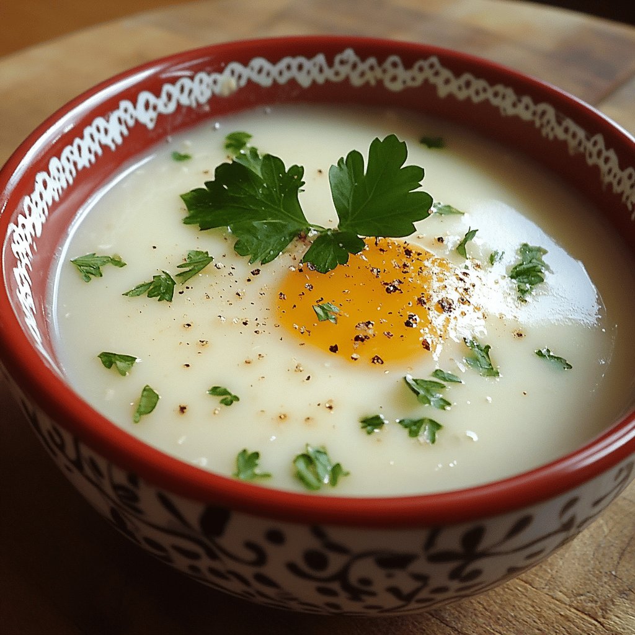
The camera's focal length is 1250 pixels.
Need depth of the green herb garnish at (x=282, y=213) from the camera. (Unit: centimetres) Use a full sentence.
From where the picture was taken, the green herb garnish at (x=282, y=213) is about 28.7 cm away.
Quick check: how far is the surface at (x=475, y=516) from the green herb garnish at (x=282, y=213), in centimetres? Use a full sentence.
The direct distance between the surface at (x=475, y=516) and the green herb garnish at (x=282, y=213) works out to 10.4 cm.
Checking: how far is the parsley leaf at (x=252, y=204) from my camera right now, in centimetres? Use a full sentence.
Looking through the camera, the parsley leaf at (x=252, y=204) is about 28.7 cm away.
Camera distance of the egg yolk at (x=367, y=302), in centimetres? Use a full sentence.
The egg yolk at (x=367, y=302) sits 27.9 cm from the camera.
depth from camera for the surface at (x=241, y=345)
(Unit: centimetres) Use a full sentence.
The surface at (x=241, y=345) appears at a camera distance of 26.8 cm.
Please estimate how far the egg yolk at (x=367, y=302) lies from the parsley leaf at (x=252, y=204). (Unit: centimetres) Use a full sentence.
A straight line from the egg yolk at (x=367, y=302) to the parsley leaf at (x=252, y=204) would be 3.6 cm long.
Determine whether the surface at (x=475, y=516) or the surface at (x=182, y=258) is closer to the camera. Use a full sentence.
For the surface at (x=475, y=516) versus the surface at (x=182, y=258), closer to the camera is the surface at (x=475, y=516).
